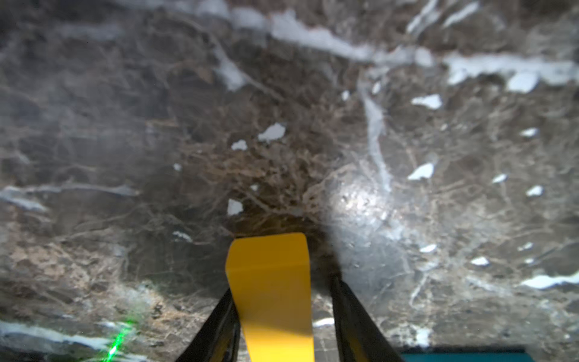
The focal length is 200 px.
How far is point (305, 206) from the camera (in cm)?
7.5
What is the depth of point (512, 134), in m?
0.066
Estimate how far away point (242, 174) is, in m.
0.070
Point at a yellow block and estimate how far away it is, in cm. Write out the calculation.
Pixel: (268, 261)
Edges: (234, 301), (310, 297)
Size in pixels = √((310 − 234)² + (301 − 297)²) = 76 px
True size ≈ 2.9 cm
Distance from the camera = focal length × true size ÷ size in pixels = 200 × 2.9 ÷ 76 = 7.6 cm
